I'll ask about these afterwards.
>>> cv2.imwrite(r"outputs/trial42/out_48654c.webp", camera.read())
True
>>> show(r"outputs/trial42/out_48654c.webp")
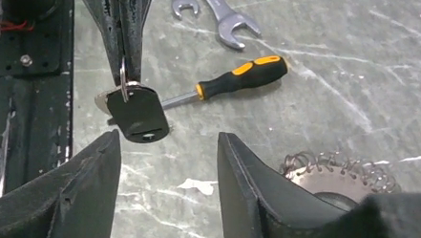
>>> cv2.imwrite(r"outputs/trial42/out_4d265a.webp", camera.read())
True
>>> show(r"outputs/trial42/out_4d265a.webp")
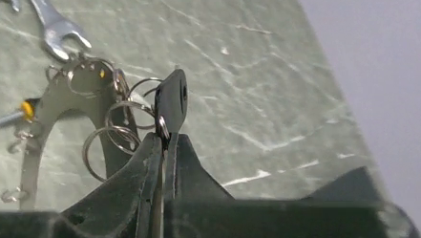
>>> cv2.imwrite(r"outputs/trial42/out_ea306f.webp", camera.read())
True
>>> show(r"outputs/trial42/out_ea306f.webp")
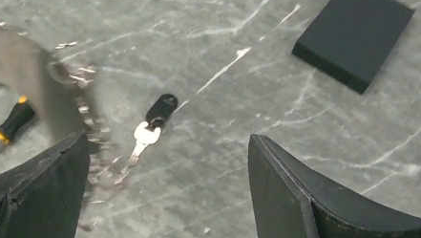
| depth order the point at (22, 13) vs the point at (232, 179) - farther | point at (22, 13) |
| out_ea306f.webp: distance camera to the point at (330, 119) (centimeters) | 48.8 |
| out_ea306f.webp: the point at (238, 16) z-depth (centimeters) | 55.4 |
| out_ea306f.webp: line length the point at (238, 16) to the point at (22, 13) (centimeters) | 28.4 |
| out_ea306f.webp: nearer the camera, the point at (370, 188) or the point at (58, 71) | point at (58, 71) |
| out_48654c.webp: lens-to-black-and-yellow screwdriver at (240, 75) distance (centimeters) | 43.8 |
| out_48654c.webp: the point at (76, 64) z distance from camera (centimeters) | 45.8 |
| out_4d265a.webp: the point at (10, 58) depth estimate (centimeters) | 36.9 |
